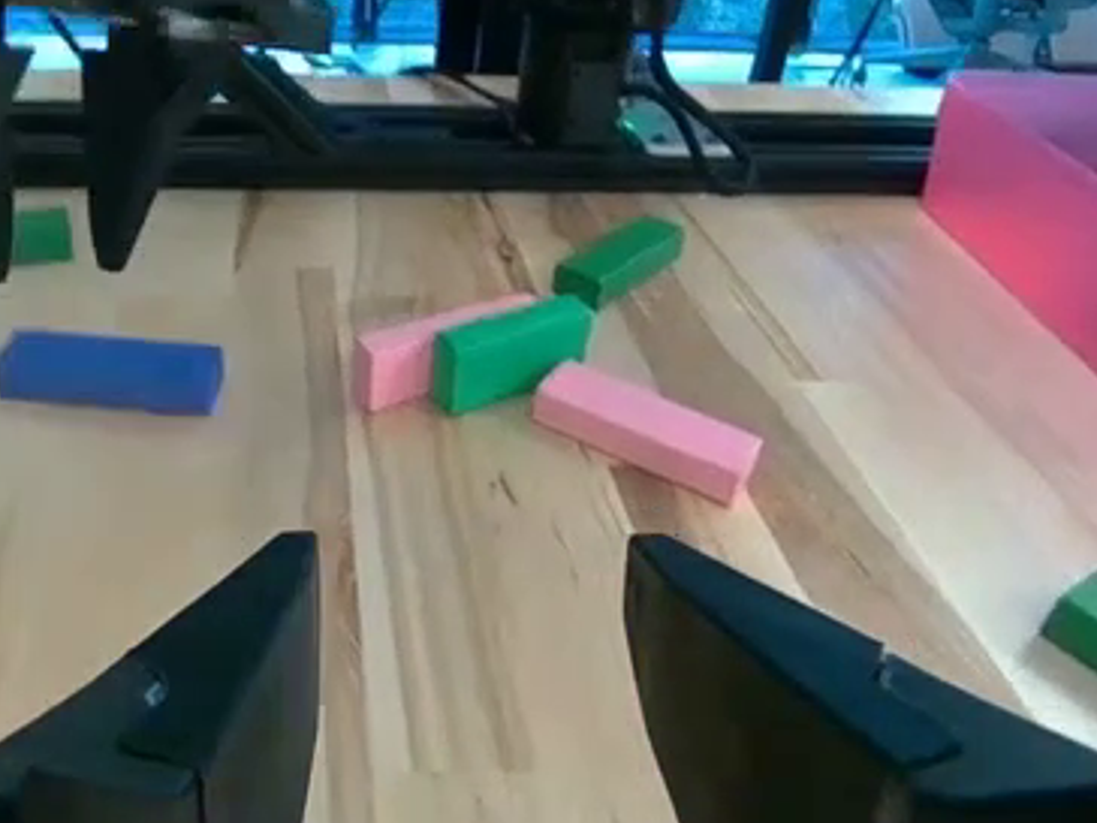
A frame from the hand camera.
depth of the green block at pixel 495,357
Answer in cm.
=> 34.4 cm
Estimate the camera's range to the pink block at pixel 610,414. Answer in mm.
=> 332 mm
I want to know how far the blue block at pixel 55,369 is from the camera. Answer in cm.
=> 33.7 cm
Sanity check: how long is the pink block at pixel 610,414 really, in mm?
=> 74 mm
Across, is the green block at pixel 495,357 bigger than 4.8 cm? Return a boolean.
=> false
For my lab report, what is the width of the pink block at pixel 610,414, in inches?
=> 1.0 in
